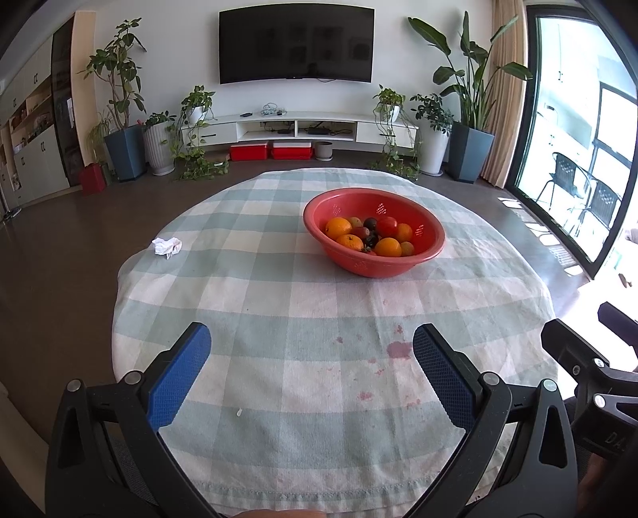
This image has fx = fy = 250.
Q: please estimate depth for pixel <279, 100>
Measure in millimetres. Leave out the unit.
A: 1924
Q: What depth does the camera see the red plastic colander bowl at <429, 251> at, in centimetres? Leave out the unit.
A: 28.0
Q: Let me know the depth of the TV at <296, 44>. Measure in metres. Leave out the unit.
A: 1.534
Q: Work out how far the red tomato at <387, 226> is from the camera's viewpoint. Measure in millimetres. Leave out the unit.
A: 349
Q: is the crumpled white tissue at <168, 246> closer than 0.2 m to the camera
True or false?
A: false
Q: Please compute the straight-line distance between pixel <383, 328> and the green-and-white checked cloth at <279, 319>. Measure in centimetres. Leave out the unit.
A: 11.4
